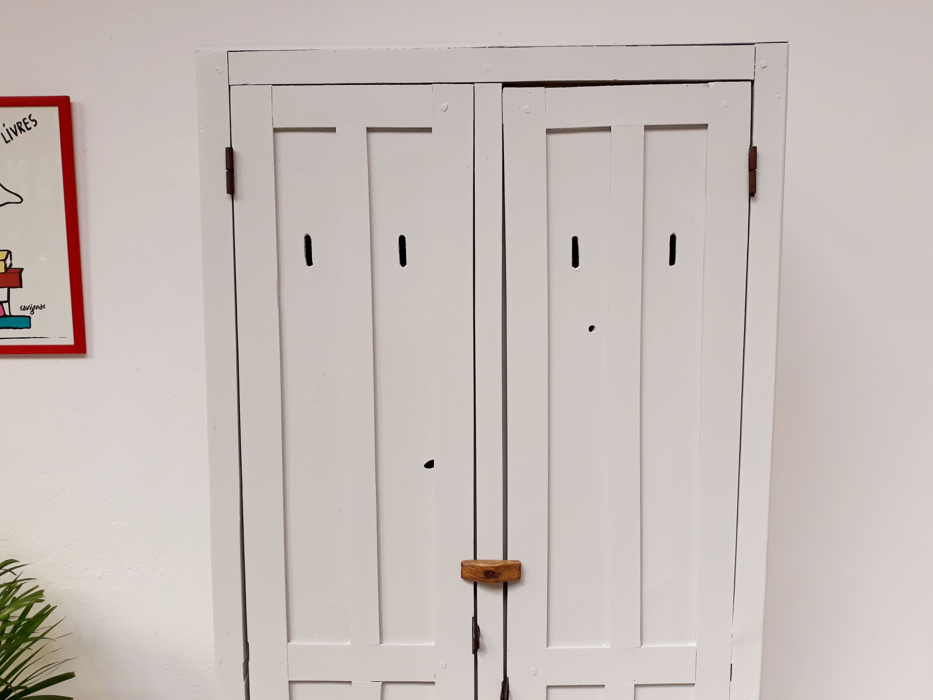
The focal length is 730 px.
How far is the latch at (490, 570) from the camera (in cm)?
131.2
